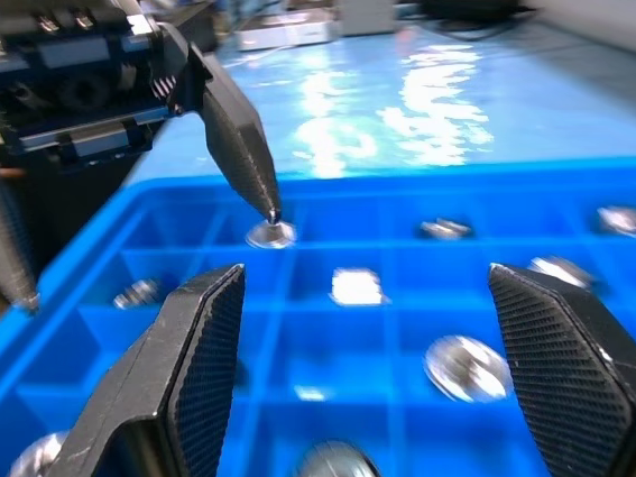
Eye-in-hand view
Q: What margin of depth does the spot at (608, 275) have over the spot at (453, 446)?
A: 43 millimeters.
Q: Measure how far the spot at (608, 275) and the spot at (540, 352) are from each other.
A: 162 millimeters.
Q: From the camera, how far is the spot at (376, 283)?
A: 229 millimeters.
